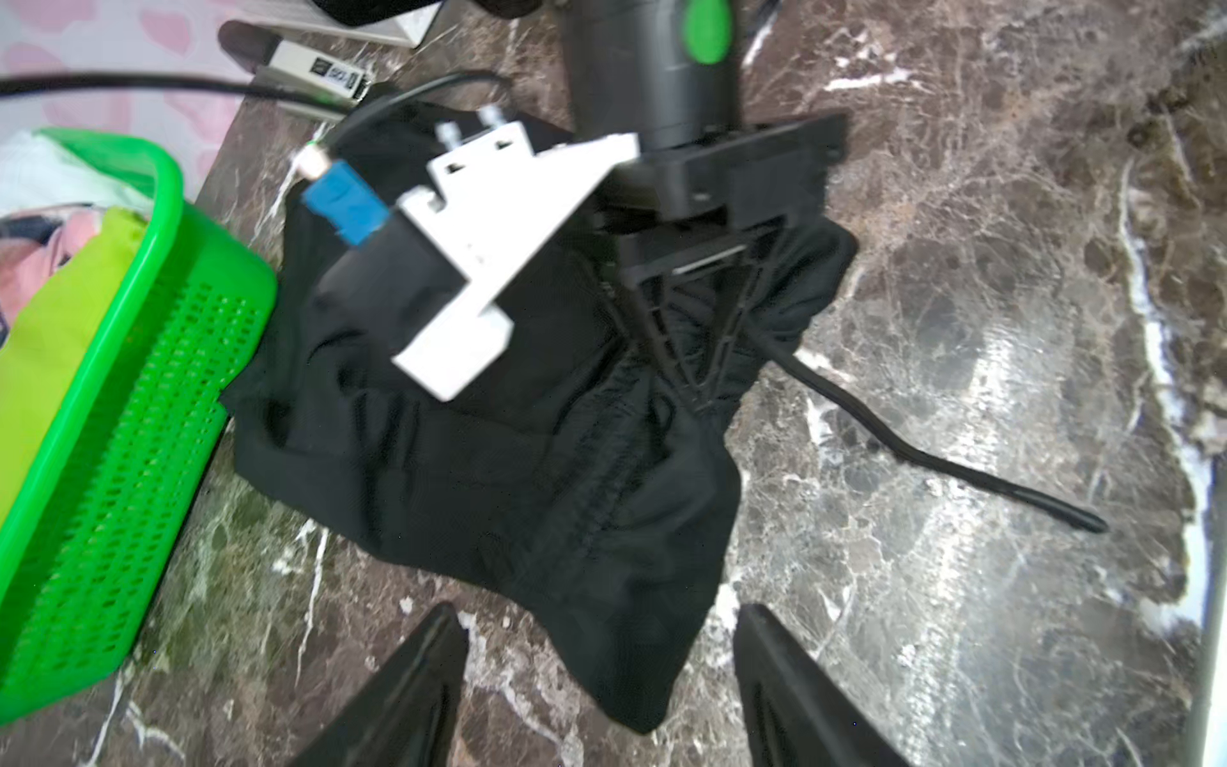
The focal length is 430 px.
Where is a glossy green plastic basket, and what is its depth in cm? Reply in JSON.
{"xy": [108, 488], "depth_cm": 26.0}
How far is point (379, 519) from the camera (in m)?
0.244
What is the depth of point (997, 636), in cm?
16.6
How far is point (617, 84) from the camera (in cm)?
12.7
